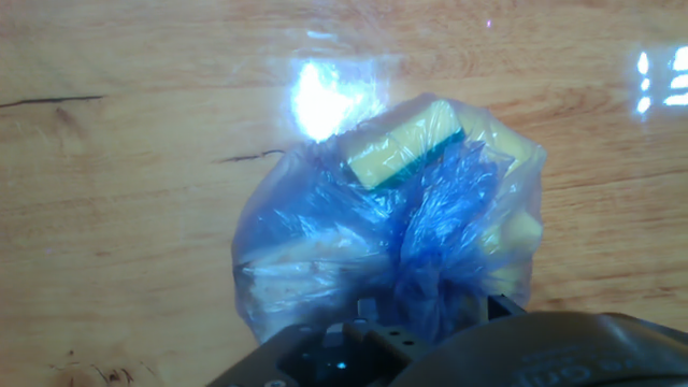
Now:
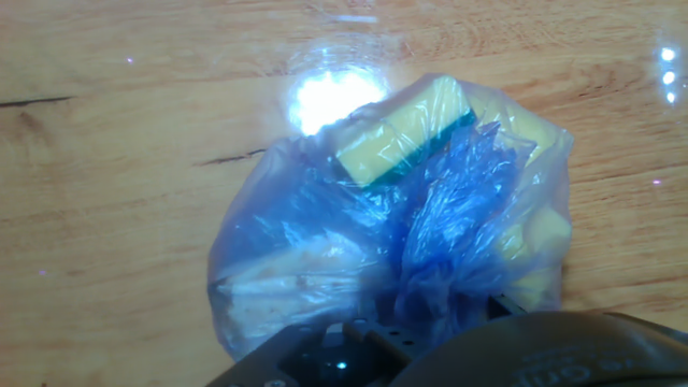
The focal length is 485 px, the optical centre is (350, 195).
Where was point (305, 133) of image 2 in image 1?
[315, 139]
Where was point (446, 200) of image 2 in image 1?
[439, 203]
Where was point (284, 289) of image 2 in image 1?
[299, 273]
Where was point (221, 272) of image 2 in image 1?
[244, 257]
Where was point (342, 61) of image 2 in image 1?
[348, 76]
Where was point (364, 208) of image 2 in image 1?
[370, 207]
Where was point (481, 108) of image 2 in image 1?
[469, 126]
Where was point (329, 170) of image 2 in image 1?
[341, 174]
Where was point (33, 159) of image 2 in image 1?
[67, 151]
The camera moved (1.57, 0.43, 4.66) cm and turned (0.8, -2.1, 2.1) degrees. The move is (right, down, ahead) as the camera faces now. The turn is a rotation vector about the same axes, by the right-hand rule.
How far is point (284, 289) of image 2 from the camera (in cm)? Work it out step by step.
In image 1: (299, 273)
Lens distortion: small
With the camera's turn undone = (299, 273) rotated by (-0.8, 2.1, -2.1) degrees = (320, 281)
Disparity in x = 320 - 284 = 36 px
Pixels from centre = 320 - 350 = -30 px
Depth = (focal length * move right - pixels from centre * move ahead) / disparity = (485 * 1.57 - (-30) * 4.66) / 36 = (761.45 - (-139.8)) / 36 = 901.25 / 36 = 25.0 cm
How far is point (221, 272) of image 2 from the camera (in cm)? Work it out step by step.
In image 1: (244, 257)
Lens distortion: small
With the camera's turn undone = (244, 257) rotated by (-0.8, 2.1, -2.1) degrees = (265, 267)
Disparity in x = 265 - 221 = 44 px
Pixels from centre = 265 - 350 = -85 px
Depth = (focal length * move right - pixels from centre * move ahead) / disparity = (485 * 1.57 - (-85) * 4.66) / 44 = (761.45 - (-396.1)) / 44 = 1157.55 / 44 = 26.3 cm
